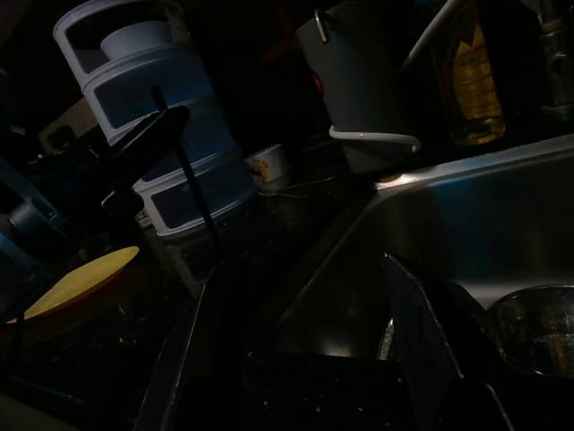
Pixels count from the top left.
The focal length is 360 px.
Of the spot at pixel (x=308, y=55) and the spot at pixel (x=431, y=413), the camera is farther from the spot at pixel (x=308, y=55).
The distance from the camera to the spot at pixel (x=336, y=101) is 53 cm.
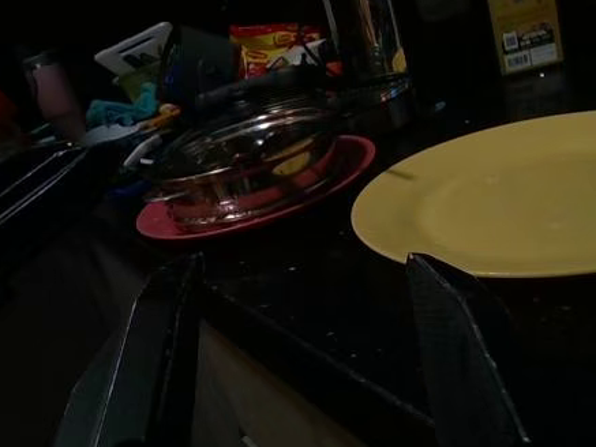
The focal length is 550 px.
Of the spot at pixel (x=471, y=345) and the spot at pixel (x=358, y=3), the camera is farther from the spot at pixel (x=358, y=3).
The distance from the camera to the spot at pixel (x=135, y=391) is 7 cm.
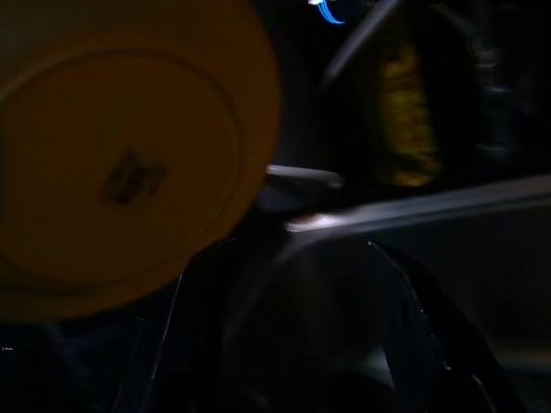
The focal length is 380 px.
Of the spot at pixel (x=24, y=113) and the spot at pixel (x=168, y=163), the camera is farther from the spot at pixel (x=168, y=163).
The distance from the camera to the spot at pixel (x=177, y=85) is 18 cm.
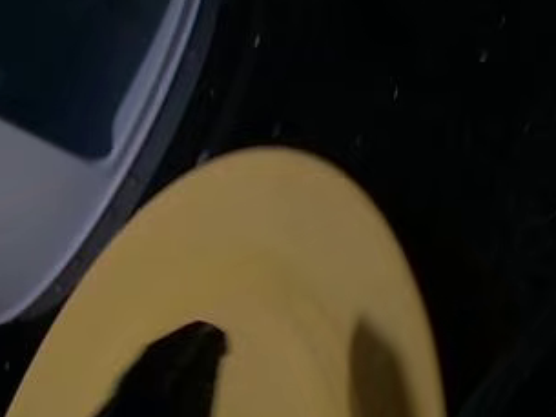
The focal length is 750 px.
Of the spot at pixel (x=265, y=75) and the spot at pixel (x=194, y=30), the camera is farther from the spot at pixel (x=194, y=30).
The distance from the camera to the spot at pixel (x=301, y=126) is 23 cm.
